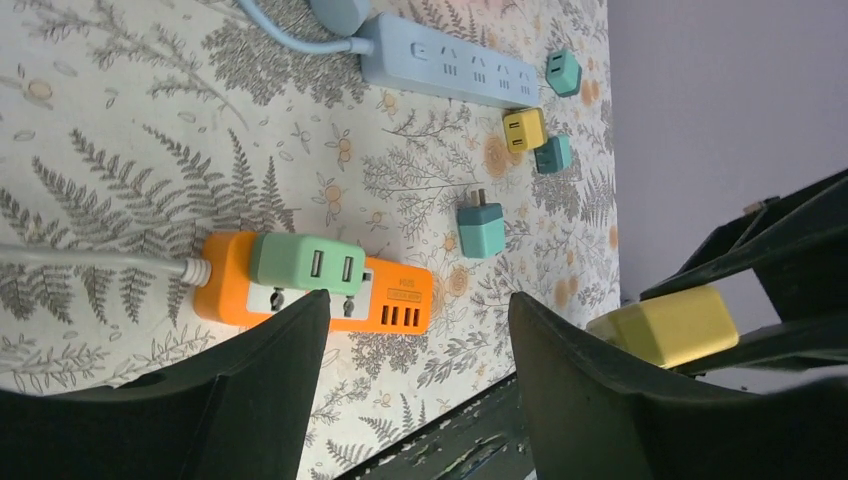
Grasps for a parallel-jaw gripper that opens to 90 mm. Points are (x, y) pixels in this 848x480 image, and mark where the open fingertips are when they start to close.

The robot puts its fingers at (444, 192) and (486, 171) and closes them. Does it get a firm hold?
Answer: No

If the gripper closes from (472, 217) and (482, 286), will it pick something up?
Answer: No

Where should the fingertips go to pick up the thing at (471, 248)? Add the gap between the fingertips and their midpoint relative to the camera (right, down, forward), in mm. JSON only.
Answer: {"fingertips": [[469, 264], [474, 183]], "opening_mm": 78, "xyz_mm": [44, -20, 407]}

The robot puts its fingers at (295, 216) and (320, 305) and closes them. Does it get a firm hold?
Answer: Yes

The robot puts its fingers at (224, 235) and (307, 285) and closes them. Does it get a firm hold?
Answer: No

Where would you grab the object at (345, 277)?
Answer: [[276, 214], [299, 312]]

